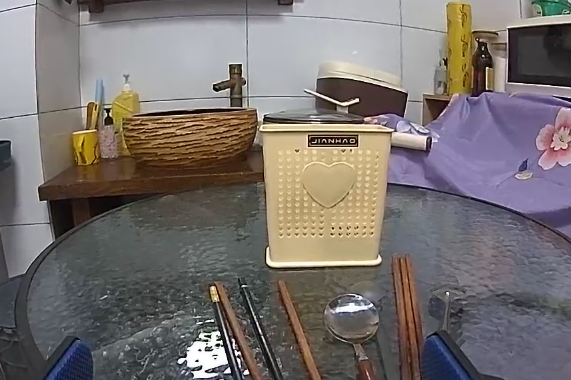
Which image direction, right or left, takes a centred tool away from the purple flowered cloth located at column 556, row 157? Left.
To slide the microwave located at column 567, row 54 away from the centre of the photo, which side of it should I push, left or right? Left.
